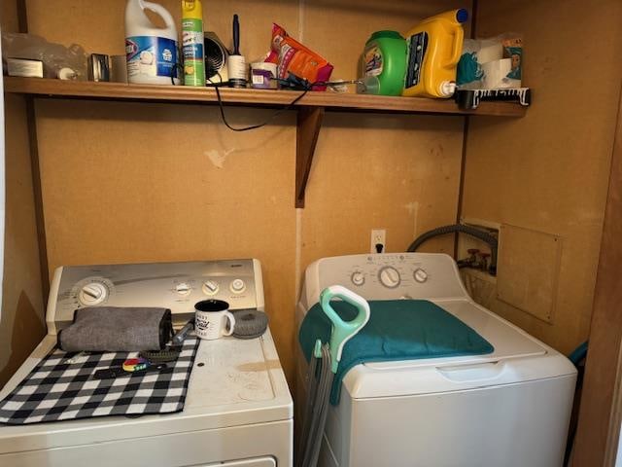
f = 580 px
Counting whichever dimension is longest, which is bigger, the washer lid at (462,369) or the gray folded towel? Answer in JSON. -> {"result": "washer lid"}
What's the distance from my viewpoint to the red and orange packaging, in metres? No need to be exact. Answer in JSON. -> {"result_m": 1.9}
